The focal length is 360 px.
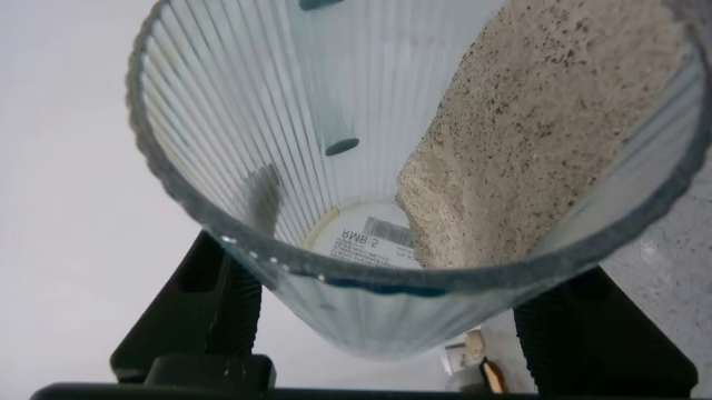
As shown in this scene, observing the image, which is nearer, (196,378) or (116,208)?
(196,378)

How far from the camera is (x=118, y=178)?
1.713 feet

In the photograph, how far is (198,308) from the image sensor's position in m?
0.07

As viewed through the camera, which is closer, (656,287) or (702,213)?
(702,213)

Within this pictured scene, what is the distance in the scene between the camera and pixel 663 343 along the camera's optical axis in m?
0.07

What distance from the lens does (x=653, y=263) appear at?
0.914 ft

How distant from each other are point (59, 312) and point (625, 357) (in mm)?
818

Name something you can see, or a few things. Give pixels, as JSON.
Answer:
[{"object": "cup", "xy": [278, 190]}]

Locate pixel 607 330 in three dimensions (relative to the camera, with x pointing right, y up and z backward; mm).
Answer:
(51, -26, -70)

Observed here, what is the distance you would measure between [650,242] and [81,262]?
748mm

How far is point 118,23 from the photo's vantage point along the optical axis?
43.0 centimetres

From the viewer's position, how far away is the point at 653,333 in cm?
7.0

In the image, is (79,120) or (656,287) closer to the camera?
(656,287)

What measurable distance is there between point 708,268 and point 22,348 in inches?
38.17

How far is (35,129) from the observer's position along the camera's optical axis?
0.48 meters

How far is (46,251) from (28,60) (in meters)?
0.30

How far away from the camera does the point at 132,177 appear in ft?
1.72

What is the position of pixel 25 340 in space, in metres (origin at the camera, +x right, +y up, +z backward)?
(-0.594, -0.260, -0.653)
